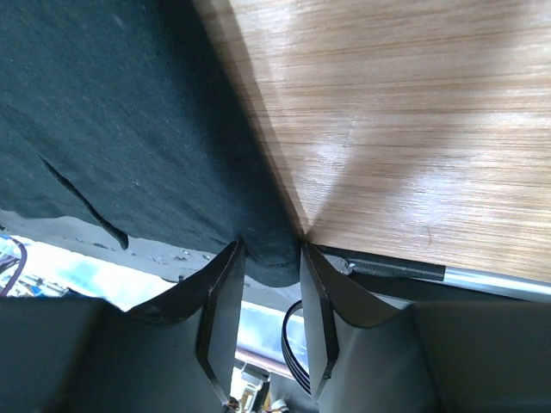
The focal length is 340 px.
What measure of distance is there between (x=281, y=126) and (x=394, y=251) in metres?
0.07

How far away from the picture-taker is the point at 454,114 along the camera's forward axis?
0.226 ft

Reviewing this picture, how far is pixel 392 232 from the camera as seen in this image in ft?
0.39

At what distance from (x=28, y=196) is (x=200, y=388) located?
0.21 m

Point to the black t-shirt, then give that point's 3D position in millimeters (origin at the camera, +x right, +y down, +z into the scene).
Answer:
(112, 120), at (-55, -28, 111)

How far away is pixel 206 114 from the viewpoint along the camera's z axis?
90mm

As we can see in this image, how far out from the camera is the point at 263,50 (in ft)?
0.24

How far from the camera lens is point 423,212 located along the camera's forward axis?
10.1cm

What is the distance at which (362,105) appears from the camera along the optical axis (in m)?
0.08

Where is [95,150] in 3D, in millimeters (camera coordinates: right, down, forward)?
(-73, -23, 135)

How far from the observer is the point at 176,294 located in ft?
0.27

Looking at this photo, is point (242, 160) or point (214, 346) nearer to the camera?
point (214, 346)

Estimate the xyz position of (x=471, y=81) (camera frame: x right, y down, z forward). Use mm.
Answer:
(36, -23, 62)

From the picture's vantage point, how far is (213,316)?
0.07m

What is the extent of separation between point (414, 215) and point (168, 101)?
7.9 cm

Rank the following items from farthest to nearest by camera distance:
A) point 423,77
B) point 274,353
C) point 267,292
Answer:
point 274,353
point 267,292
point 423,77

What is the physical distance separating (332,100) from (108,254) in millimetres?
291

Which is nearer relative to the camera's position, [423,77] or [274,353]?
[423,77]
